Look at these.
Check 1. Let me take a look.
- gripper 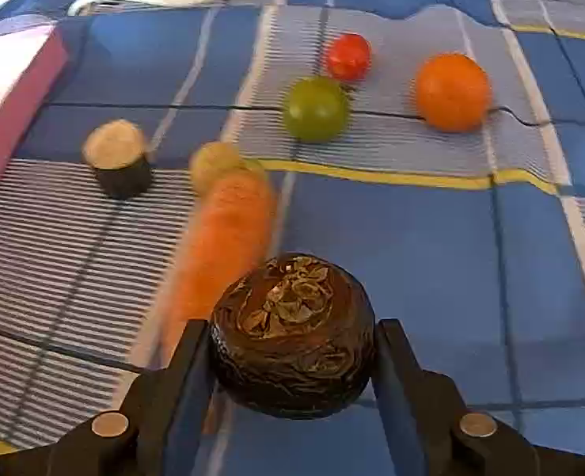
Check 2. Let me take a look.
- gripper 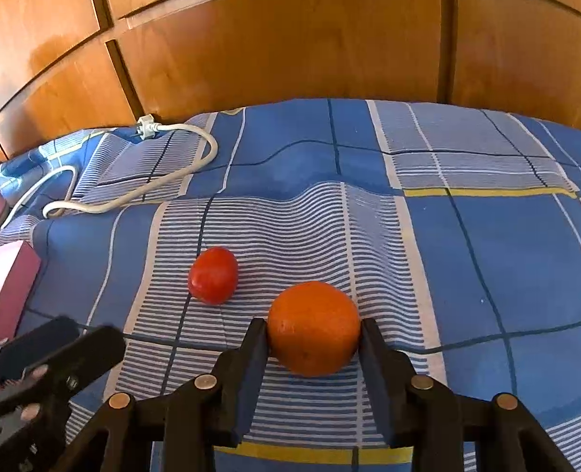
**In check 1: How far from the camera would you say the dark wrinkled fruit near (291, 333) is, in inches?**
4.3 inches.

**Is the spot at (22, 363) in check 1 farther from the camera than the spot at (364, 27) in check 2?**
No.

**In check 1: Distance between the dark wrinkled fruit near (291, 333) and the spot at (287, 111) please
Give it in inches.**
5.7 inches.

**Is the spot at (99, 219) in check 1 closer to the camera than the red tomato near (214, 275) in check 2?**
No.

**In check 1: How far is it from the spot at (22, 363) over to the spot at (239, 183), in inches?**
4.5 inches.

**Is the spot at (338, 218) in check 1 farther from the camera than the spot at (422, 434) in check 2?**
Yes.

